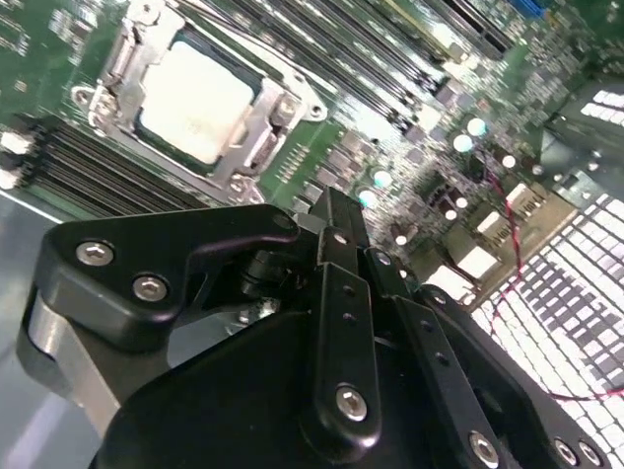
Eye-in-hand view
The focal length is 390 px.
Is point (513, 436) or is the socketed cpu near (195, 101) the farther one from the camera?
My answer is the socketed cpu near (195, 101).
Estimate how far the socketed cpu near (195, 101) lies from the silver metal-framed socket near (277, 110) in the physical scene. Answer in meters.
Best guess: 0.037 m.
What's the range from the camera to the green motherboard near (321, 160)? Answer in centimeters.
Maybe 19.8 cm.
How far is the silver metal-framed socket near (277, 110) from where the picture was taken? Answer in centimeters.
18.1 cm or so.
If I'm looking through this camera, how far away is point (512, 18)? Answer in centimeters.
Depth: 16.9 cm.
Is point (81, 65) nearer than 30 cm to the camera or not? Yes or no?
Yes.
